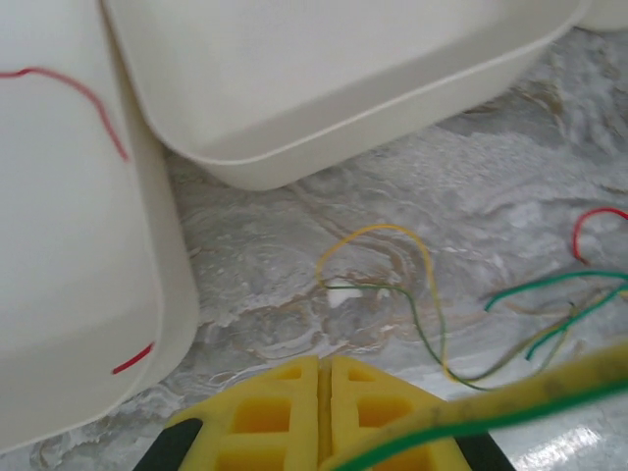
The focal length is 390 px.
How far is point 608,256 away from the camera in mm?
248

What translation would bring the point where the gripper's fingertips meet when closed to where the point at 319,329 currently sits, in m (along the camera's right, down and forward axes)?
(-0.001, 0.025, 0.157)

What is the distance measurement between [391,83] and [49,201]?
0.260 m

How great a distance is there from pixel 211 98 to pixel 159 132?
9.7 centimetres

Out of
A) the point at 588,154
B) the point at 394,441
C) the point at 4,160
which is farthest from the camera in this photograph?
the point at 4,160

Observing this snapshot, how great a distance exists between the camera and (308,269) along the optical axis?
258 millimetres

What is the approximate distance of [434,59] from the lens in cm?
27.7

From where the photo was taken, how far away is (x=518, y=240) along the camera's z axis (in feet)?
0.830

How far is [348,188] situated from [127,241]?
15.7 centimetres

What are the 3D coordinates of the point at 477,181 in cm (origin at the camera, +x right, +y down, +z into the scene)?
(10.8, -3.8, 26.2)

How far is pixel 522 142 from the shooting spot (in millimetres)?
266

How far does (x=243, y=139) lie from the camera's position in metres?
0.272

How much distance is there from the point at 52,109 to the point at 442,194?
294 millimetres

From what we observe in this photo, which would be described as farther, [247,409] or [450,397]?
[450,397]

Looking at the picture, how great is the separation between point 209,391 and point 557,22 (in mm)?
294

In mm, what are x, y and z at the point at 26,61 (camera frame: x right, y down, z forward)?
(-228, -136, 297)

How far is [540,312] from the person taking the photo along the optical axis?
0.244m

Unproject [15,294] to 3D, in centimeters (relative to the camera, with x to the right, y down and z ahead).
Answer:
(-21.0, 4.1, 26.3)

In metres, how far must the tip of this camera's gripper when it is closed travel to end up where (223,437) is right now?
0.037

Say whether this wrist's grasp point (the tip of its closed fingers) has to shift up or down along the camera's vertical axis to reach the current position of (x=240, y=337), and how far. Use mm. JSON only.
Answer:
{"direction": "down", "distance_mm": 31}

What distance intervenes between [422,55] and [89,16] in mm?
261

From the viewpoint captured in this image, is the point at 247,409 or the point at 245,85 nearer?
the point at 247,409

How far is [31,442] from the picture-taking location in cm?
16.9

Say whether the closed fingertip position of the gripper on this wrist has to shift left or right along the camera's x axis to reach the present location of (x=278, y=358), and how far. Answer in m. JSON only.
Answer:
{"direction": "left", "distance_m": 0.027}

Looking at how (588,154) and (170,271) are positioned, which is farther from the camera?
(588,154)

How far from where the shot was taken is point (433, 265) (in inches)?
9.97

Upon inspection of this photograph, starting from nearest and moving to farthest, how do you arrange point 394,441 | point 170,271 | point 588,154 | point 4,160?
point 394,441 → point 170,271 → point 588,154 → point 4,160
